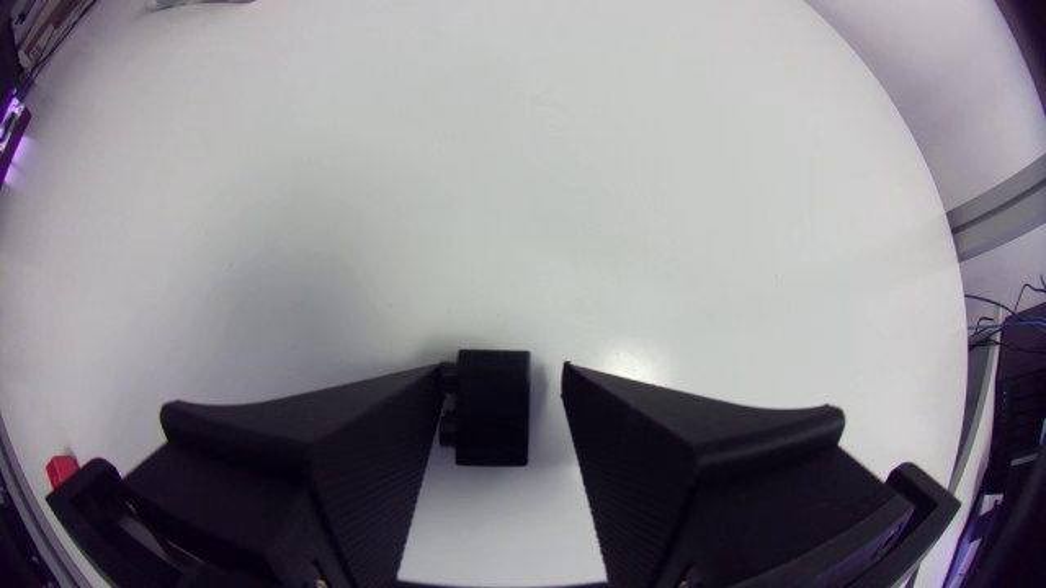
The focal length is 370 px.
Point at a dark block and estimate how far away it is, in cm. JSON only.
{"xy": [491, 410], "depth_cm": 10.7}
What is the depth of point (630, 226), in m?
0.141
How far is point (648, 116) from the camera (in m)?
0.157
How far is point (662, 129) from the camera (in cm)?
15.6
